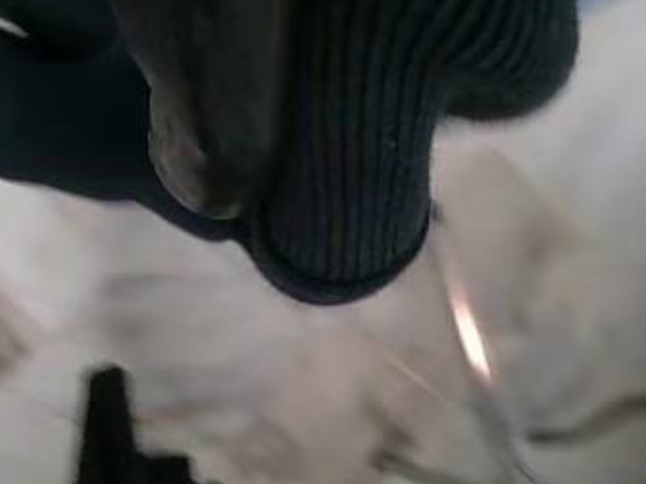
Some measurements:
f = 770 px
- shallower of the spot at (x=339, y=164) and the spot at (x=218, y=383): the spot at (x=339, y=164)
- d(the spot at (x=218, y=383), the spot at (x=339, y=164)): 970 mm
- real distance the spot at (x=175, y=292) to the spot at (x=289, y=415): 275 mm
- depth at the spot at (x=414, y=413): 1163 mm
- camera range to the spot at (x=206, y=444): 1059 mm
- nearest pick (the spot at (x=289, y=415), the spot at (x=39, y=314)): the spot at (x=39, y=314)
